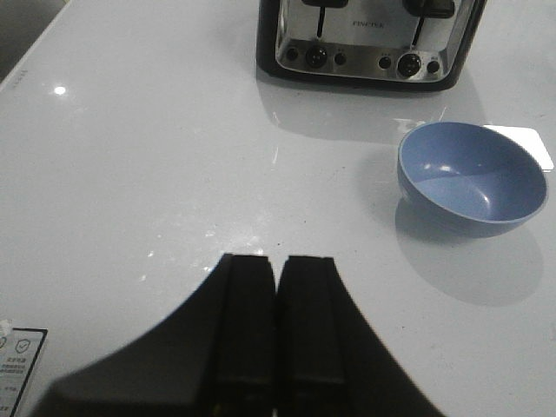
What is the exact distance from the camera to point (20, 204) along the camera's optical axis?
411mm

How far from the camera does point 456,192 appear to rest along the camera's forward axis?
452 millimetres

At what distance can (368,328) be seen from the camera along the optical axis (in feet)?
0.28

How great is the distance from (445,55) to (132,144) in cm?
38.7

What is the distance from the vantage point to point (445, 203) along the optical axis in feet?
1.45

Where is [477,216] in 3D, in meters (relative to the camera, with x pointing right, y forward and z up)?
(0.199, 0.430, -0.028)

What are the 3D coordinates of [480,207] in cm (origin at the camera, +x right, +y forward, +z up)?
(20.6, 43.7, -1.8)

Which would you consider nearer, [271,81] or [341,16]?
[341,16]

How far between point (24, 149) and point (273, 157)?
267 mm

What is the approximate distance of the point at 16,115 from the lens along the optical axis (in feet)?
1.63

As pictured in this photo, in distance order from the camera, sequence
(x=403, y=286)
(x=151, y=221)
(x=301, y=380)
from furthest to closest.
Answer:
(x=151, y=221) > (x=403, y=286) > (x=301, y=380)

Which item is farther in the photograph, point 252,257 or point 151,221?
point 151,221

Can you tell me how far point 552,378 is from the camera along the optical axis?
32.9 centimetres

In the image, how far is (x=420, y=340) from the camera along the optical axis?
344 millimetres

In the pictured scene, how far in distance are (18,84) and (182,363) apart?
58.4 centimetres

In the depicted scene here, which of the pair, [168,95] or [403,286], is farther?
[168,95]

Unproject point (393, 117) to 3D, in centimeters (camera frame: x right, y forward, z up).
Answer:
(14.4, 53.9, 9.0)

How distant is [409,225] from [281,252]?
0.13 meters

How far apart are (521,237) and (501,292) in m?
0.07

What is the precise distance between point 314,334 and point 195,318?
2.3cm

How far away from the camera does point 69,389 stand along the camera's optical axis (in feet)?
0.20

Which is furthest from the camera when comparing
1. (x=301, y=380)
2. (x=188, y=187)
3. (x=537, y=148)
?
(x=537, y=148)

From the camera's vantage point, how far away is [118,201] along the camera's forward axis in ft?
1.38
